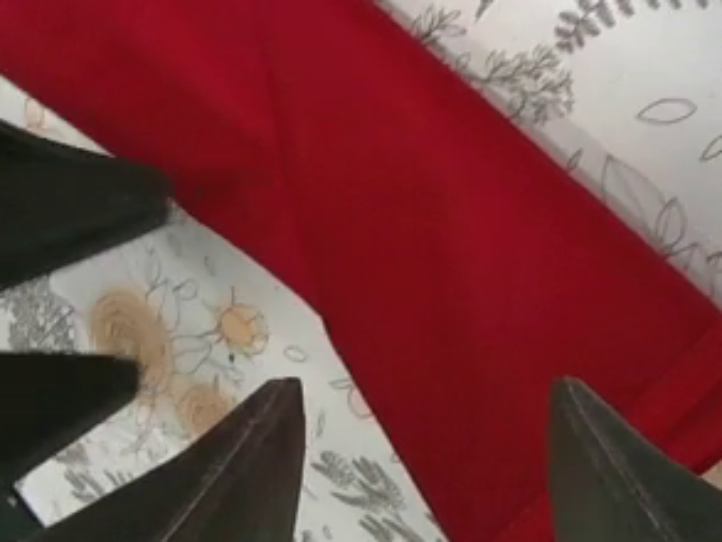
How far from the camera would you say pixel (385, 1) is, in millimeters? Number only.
240
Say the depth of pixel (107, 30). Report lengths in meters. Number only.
0.258
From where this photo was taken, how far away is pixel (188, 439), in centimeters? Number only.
32.7
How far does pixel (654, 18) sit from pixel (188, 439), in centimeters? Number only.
20.5
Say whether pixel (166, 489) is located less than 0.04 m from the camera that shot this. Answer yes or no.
no
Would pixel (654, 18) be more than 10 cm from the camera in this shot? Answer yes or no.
yes
